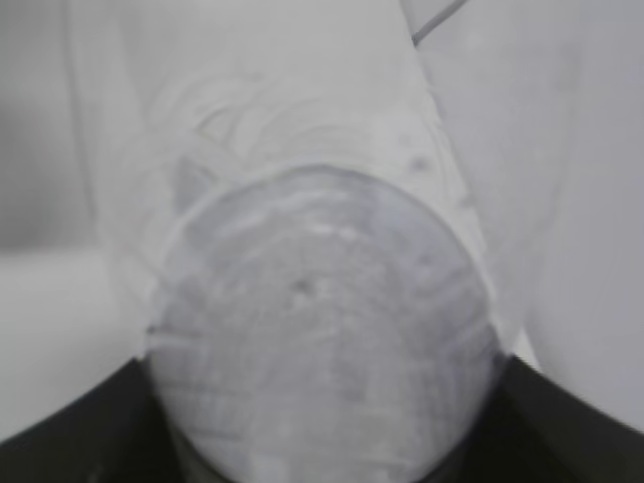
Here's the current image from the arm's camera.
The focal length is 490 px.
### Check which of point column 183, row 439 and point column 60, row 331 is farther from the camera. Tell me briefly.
Probably point column 60, row 331.

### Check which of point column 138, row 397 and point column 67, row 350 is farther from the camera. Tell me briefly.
Probably point column 67, row 350.

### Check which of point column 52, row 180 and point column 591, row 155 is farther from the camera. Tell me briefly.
Probably point column 591, row 155.

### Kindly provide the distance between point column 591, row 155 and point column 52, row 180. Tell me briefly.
~11in

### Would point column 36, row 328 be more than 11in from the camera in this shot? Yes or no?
no

